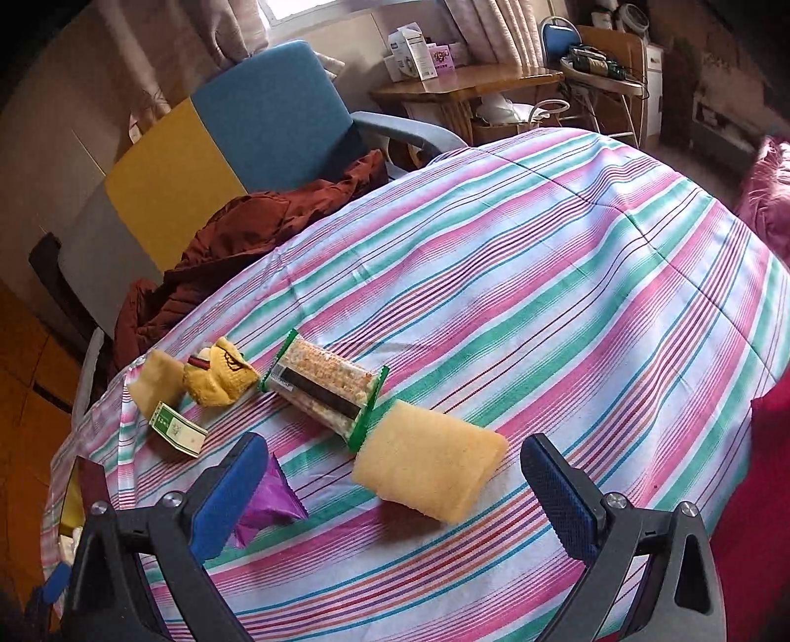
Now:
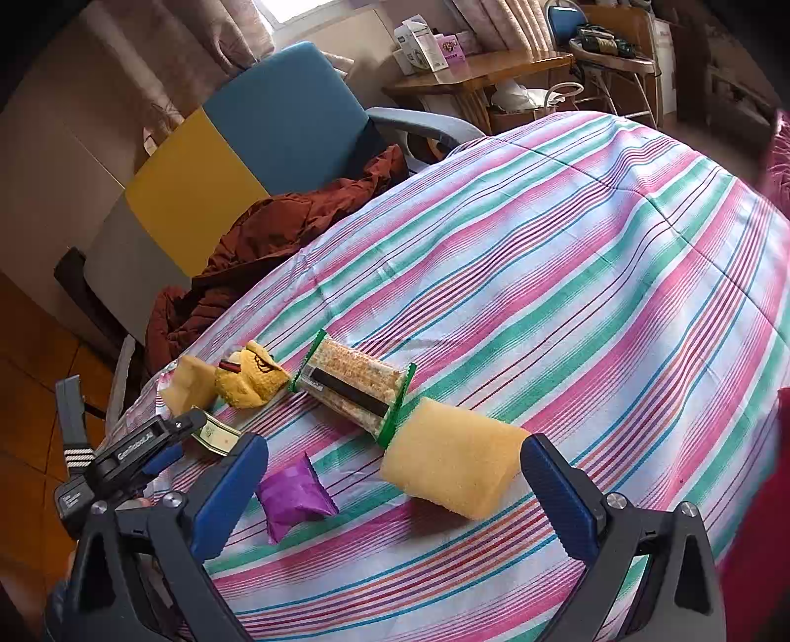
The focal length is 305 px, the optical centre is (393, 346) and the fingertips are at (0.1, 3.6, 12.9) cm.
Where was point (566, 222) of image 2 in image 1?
[543, 234]
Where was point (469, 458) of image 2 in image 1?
[444, 462]
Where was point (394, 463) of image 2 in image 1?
[367, 466]
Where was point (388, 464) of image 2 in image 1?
[360, 467]
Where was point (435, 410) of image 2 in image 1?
[409, 412]
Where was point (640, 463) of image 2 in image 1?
[615, 468]
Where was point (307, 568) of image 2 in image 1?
[277, 573]
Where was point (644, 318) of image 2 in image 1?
[619, 329]
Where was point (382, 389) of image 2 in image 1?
[354, 391]
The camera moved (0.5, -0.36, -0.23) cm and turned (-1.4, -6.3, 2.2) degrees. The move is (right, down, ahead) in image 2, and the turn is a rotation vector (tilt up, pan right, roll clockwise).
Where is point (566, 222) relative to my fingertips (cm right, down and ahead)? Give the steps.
Same point in image 1: (543, 234)
Lens distortion: too large to triangulate
Estimated depth ≈ 23.6 cm
Right of the camera ≈ 16.2 cm
Down from the camera ≈ -11.6 cm
Offset = (right, down, depth) - fingertips = (16.2, -11.6, 23.6) - (0.1, 3.6, 12.9) = (16.1, -15.2, 10.7) cm
Would closing now pinch that exact spot? no
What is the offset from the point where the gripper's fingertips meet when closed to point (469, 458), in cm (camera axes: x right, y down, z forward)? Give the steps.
Same point in image 1: (444, 462)
Lens distortion: too large to triangulate
Estimated depth ≈ 14.5 cm
Right of the camera ≈ 3.9 cm
Down from the camera ≈ 5.8 cm
Offset = (right, down, depth) - fingertips = (3.9, 5.8, 14.5) - (0.1, 3.6, 12.9) = (3.8, 2.2, 1.6) cm
Would closing now pinch that exact spot? no
